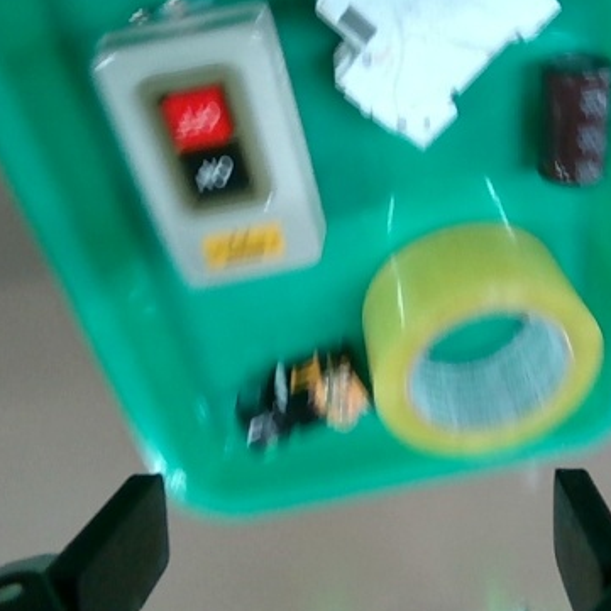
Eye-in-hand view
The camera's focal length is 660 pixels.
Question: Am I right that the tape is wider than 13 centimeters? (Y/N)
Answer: N.

